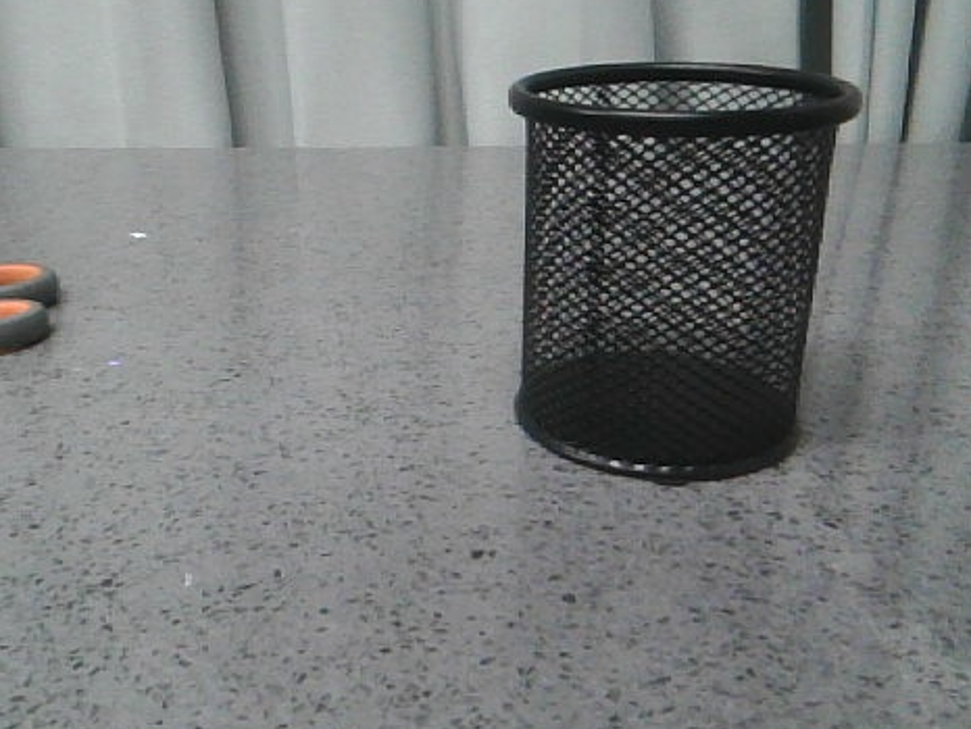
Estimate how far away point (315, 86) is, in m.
0.656
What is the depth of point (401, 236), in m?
0.701
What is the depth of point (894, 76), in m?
0.668
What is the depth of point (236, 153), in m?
0.712
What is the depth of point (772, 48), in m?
0.681
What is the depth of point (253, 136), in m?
0.715
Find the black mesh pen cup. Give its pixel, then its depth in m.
(674, 257), 0.249 m
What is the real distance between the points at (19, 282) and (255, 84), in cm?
34.0
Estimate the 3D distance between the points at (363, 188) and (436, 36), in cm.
11.8
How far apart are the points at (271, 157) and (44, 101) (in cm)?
15.7
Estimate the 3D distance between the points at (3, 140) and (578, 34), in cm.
39.6
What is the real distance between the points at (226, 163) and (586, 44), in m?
0.245
